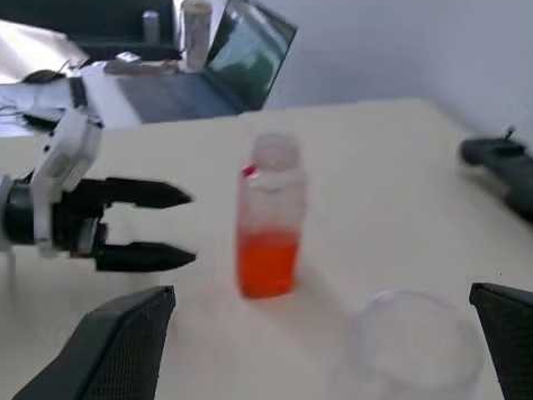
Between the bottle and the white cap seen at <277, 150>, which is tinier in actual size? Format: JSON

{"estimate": "white cap"}

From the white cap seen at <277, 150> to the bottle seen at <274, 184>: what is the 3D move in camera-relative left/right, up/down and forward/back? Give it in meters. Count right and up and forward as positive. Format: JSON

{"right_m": -0.002, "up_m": -0.030, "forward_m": -0.004}

